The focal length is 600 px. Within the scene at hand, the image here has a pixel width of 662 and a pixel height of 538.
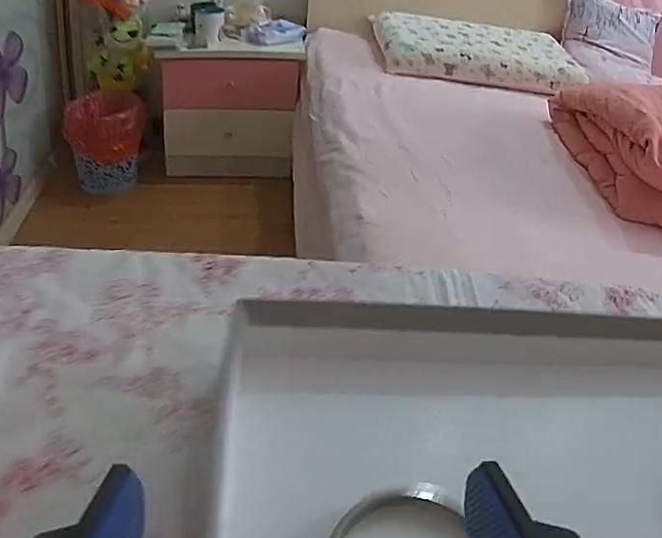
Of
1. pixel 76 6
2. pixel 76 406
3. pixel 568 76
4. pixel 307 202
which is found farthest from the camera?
pixel 76 6

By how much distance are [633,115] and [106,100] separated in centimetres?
154.5

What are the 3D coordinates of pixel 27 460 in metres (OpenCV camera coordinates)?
(-0.126, 0.077, 0.216)

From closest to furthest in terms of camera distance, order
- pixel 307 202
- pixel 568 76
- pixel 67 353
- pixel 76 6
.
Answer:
pixel 67 353
pixel 307 202
pixel 568 76
pixel 76 6

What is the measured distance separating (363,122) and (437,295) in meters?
1.081

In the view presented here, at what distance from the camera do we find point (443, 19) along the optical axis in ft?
6.178

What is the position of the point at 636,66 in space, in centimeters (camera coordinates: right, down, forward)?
(112.0, -76.5, 191.0)

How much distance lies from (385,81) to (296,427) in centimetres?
149.8

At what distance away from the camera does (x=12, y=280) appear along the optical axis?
0.312 m

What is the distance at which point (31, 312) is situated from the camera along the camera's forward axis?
29.1cm

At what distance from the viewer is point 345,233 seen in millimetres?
1007

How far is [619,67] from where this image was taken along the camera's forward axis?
6.093 feet

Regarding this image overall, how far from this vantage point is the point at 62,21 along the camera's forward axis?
1.868 meters

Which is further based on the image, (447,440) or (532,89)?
(532,89)

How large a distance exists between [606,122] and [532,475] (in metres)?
1.208

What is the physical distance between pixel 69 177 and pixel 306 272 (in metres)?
1.838

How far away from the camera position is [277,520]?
208mm

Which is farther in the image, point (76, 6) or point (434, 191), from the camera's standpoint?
point (76, 6)

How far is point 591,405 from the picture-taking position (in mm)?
272

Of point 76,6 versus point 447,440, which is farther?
point 76,6

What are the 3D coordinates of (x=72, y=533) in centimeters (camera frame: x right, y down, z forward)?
(-4.3, 4.3, 8.5)

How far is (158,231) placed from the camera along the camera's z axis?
169.3 cm

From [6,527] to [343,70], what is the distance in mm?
1602
